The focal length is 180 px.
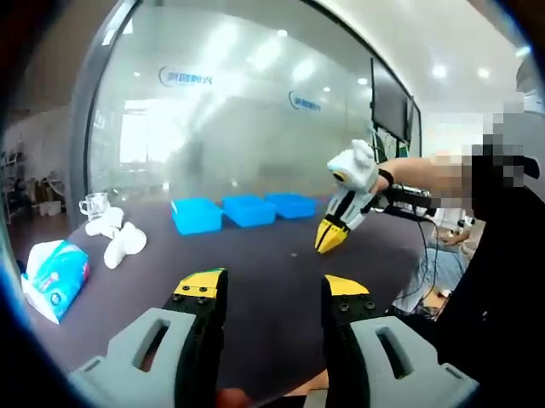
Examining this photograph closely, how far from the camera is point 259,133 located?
31.08 inches

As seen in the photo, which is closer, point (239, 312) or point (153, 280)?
point (239, 312)

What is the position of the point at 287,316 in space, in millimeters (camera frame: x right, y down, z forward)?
(13, 151, 197)

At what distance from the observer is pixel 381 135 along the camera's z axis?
36.96 inches

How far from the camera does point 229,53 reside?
60.7 cm

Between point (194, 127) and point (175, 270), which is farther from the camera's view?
point (194, 127)

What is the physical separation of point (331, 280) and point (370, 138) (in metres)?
1.530

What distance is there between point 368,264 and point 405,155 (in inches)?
50.57

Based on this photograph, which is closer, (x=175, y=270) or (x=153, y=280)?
(x=153, y=280)

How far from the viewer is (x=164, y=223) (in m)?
0.482

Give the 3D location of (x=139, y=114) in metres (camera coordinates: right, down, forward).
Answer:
(-0.532, -0.326, 0.486)

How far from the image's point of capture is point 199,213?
426 mm

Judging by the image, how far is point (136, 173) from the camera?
53.7cm

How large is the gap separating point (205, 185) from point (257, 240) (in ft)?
1.311

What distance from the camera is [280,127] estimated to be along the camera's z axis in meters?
0.844

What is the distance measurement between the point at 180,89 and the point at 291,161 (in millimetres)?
637

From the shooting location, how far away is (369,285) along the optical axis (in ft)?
0.840
